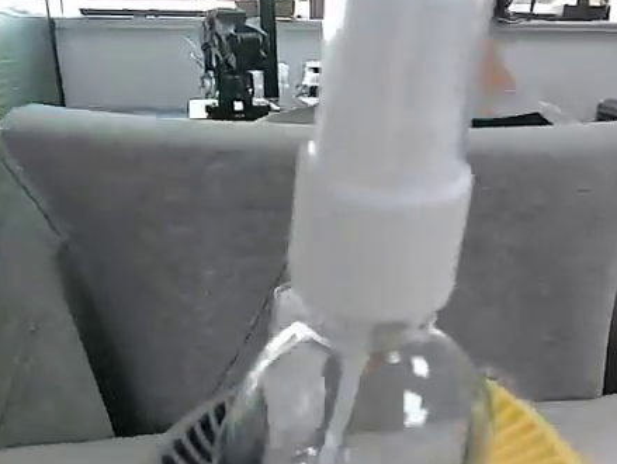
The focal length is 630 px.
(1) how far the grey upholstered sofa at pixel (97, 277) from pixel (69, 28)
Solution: 180.3 centimeters
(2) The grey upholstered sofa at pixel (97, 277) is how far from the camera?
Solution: 34.5 centimeters
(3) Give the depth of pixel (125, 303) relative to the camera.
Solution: 35.0 centimeters
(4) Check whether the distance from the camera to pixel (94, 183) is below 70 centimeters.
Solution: Yes
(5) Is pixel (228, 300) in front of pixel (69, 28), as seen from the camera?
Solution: Yes
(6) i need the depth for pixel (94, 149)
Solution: 32.1 centimeters
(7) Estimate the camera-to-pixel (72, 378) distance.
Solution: 35.2 centimeters
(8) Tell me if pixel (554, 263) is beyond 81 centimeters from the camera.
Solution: No
